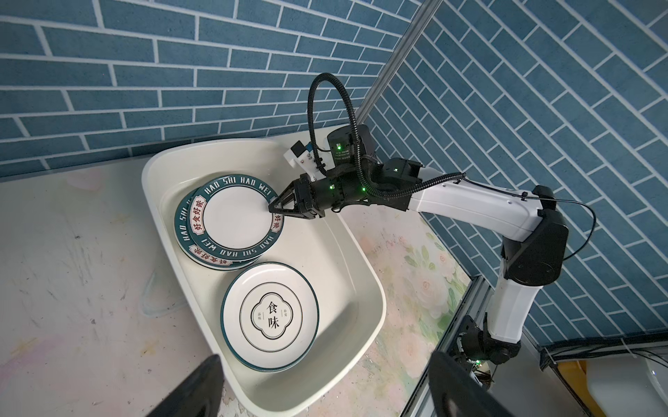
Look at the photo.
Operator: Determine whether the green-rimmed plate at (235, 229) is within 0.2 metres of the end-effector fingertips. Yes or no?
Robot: no
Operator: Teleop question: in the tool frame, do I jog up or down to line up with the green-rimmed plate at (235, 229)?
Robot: down
